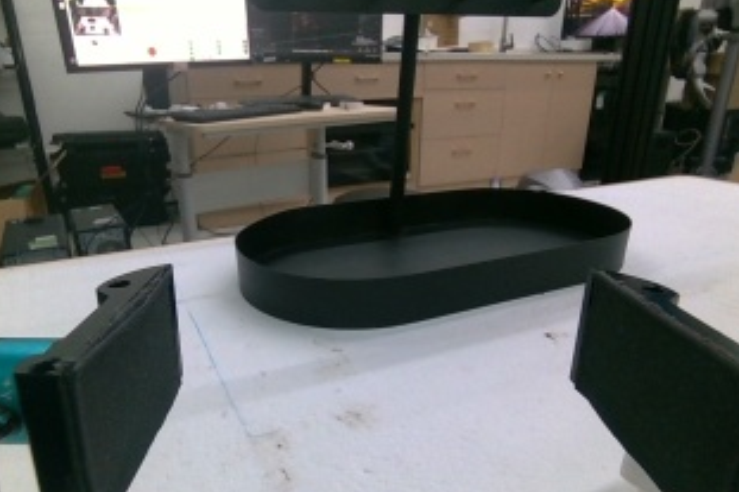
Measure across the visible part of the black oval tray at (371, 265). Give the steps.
Actual span ≈ 25.8 cm
Opposite edges: (241, 278), (628, 234)
Apparent span = √((628 - 241)² + (278 - 234)²) = 389 px
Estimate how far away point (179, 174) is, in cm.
183.7
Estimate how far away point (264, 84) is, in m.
2.566
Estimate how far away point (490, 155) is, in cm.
337.4
